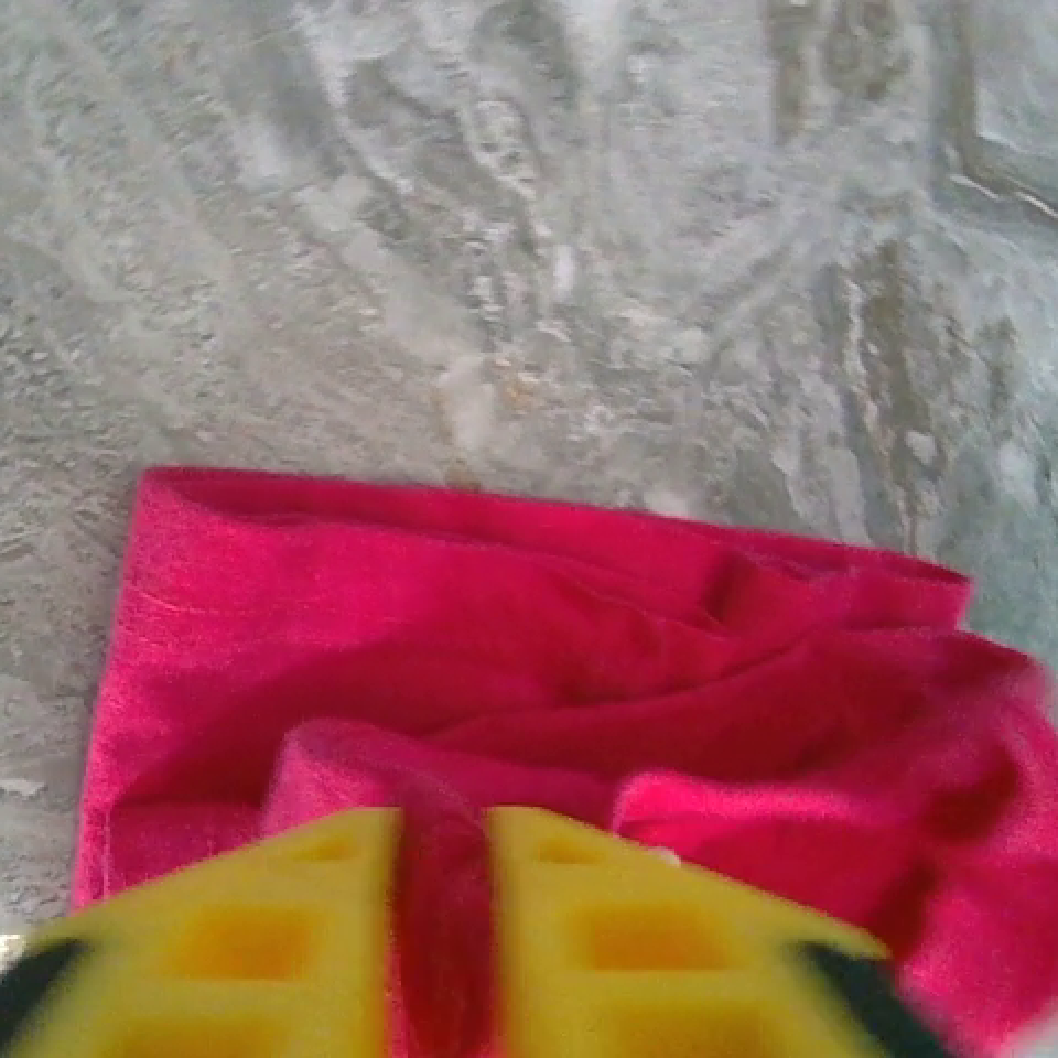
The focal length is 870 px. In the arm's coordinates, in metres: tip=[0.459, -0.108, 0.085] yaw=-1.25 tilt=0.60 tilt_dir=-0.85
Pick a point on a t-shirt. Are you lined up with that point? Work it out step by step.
T-shirt: at (596, 640)
Where the gripper would land if it went straight down: (251, 678)
Offset right in the picture ≈ 0.073 m
Offset up in the picture ≈ -0.006 m, ignoring height (the point only appears above the landing spot because of the viewpoint)
Picture right, in the arm's axes = (cos(yaw), sin(yaw)) = (cos(-1.25), sin(-1.25)) = (0.315, -0.949)
Picture up, in the arm's axes = (-sin(yaw), cos(yaw)) = (0.949, 0.315)
Move = offset right * picture right + offset up * picture up = 0.073 * (0.315, -0.949) + (-0.006) * (0.949, 0.315) = (0.017, -0.071) m
Goal = tip + move = (0.459, -0.108) + (0.017, -0.071) = (0.476, -0.179) m
Distance to move = sqrt(0.017^2 + (-0.071)^2) = 0.073 m
Lined up (within 0.02 m)? 0.073 >= 0.02, so no
